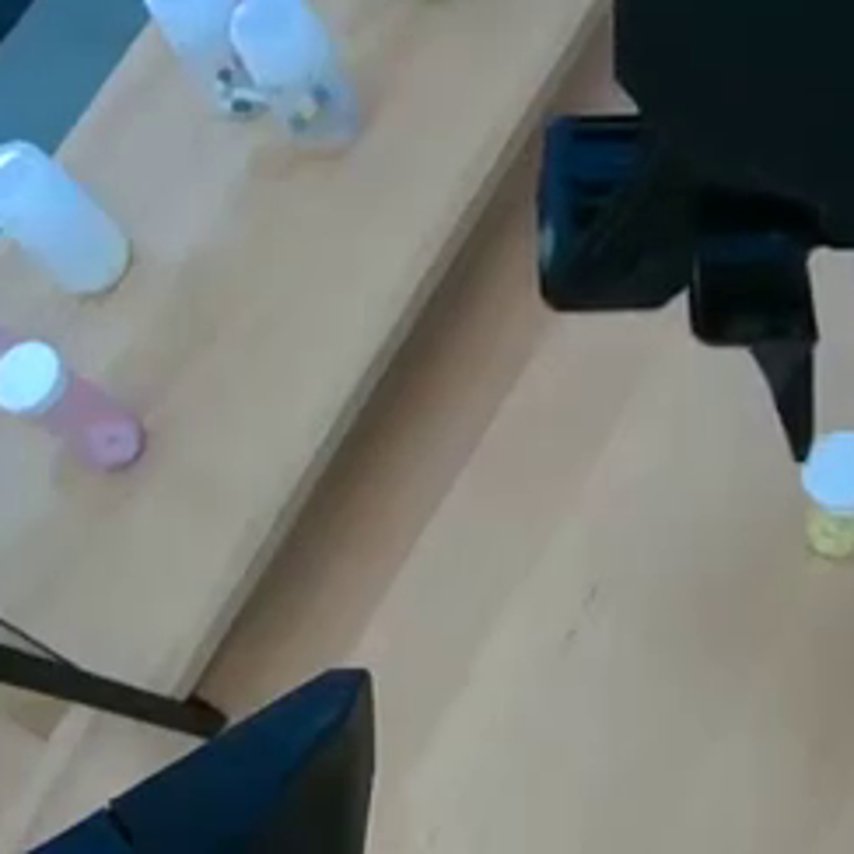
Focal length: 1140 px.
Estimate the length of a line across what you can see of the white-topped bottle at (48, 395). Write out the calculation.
Actual span ~ 6.3 cm
Edges: (1, 358), (129, 460)
Apparent span = sqrt((129 - 1)**2 + (460 - 358)**2) = 164 px
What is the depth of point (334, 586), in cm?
46.0
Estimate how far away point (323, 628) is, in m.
0.455
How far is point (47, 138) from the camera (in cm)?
176.6
